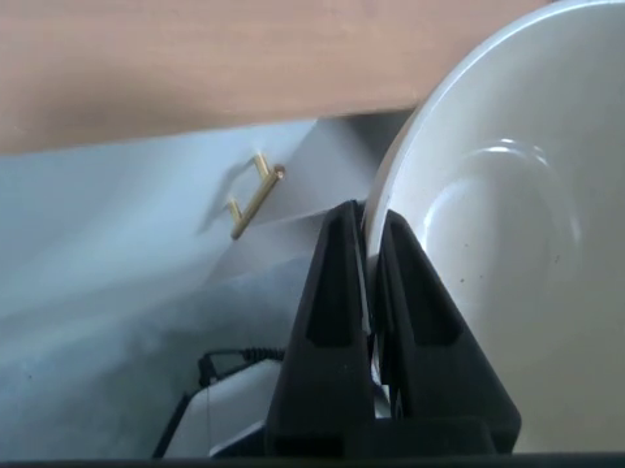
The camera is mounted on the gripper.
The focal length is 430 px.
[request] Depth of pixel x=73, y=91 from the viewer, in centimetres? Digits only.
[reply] 19.6
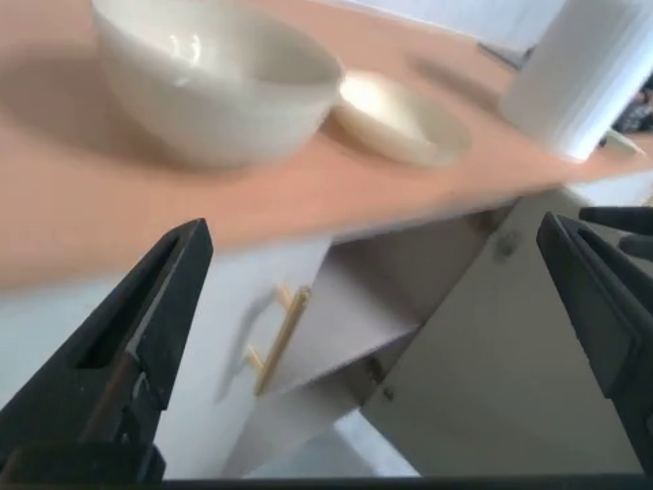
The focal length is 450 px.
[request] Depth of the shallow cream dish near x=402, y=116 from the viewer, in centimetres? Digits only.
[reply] 45.2
